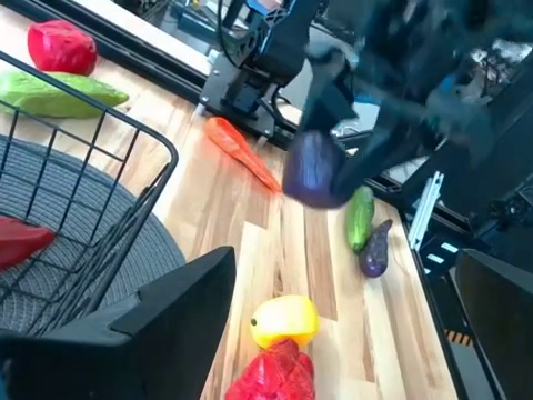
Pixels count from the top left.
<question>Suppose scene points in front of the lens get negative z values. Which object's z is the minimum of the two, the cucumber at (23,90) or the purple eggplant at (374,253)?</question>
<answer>The purple eggplant</answer>
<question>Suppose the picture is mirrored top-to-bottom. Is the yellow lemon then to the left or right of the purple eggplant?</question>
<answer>Left</answer>
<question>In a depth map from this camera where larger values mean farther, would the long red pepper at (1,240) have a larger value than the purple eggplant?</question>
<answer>No</answer>
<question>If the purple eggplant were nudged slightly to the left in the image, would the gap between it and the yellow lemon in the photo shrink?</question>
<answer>Yes</answer>
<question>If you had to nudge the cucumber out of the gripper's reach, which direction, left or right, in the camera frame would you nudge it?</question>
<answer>Left</answer>
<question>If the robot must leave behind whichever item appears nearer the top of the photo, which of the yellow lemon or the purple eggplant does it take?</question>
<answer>The yellow lemon</answer>
